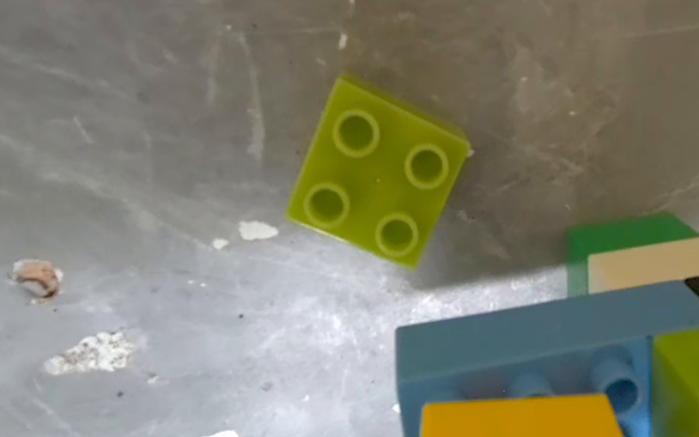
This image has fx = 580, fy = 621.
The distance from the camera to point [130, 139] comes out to 15 cm.
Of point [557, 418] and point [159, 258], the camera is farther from point [159, 258].
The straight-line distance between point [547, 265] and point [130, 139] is 11 cm.
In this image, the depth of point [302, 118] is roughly 15 cm.
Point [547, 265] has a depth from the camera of 15 cm.
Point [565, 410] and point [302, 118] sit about 9 cm from each other.
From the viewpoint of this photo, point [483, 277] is 16 cm away.
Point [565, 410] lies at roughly 9 cm from the camera.
